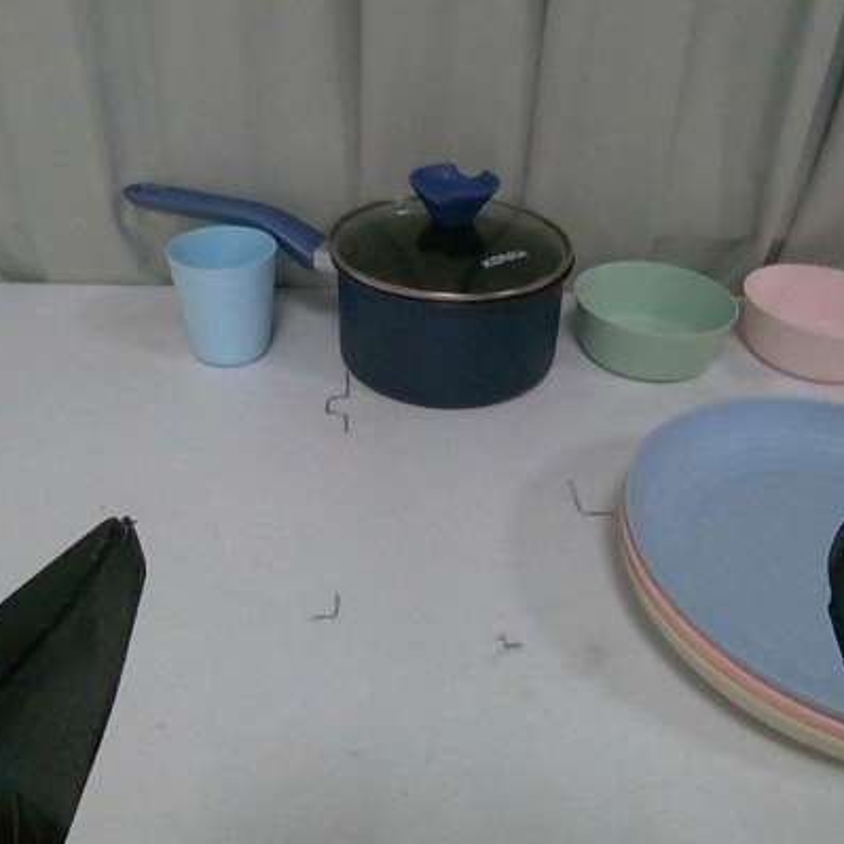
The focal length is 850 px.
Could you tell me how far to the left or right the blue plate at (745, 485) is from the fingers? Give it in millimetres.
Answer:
Right by 198 mm
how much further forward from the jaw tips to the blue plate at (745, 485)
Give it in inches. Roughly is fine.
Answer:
Approx. 12 in
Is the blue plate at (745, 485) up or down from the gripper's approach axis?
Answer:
Down
